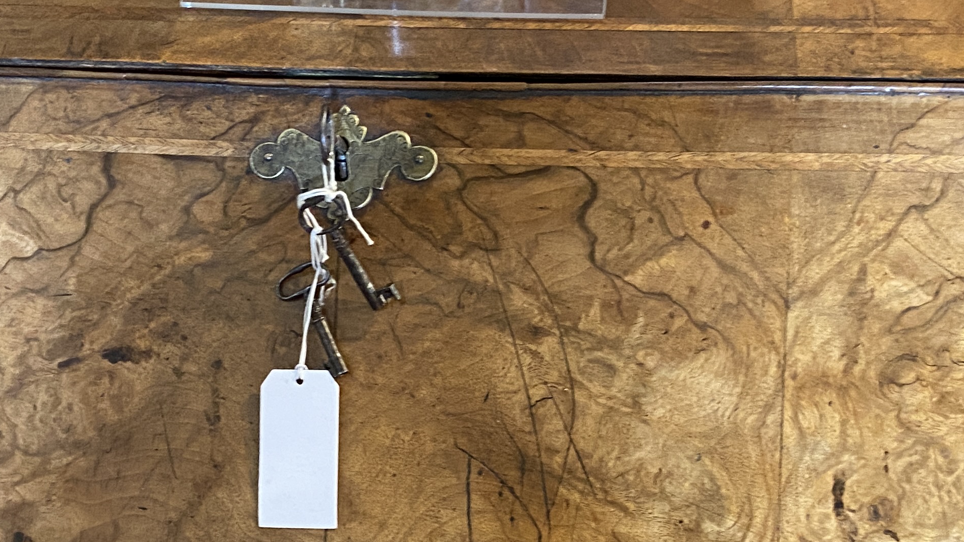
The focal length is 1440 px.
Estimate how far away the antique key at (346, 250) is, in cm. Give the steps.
Edge pixels: (325, 203), (386, 304)
Physical size ≈ 7.7 cm
Apparent size = √((386 − 325)² + (304 − 203)²) = 118 px
Depth = focal length × physical size ÷ apparent size = 1440 × 7.7 ÷ 118 = 94.0 cm
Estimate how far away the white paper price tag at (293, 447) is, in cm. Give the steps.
Edge pixels: (300, 367), (297, 528)
Physical size ≈ 10.4 cm
Apparent size = √((300 − 297)² + (528 − 367)²) = 161 px
Depth = focal length × physical size ÷ apparent size = 1440 × 10.4 ÷ 161 = 93.0 cm
